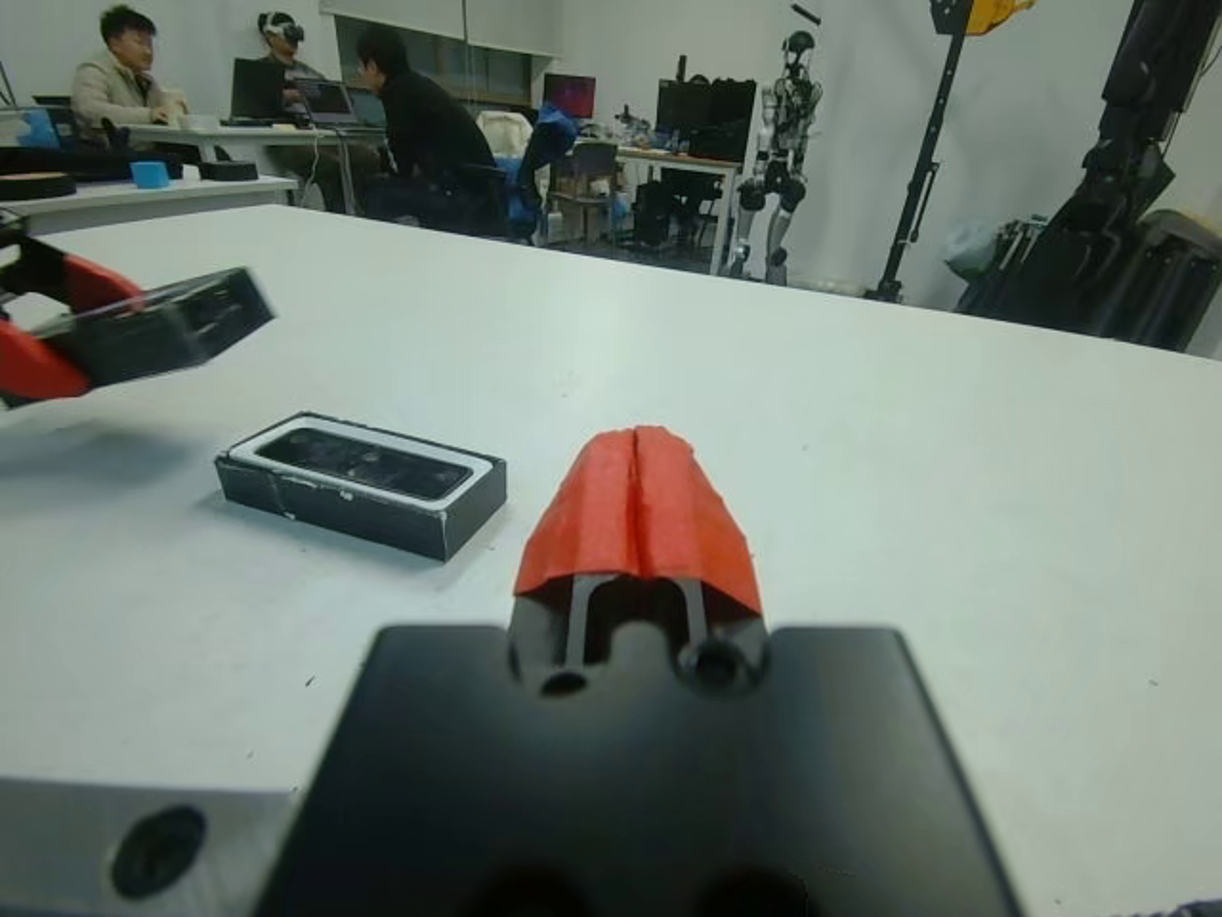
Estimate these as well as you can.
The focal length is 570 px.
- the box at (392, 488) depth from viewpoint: 21 centimetres
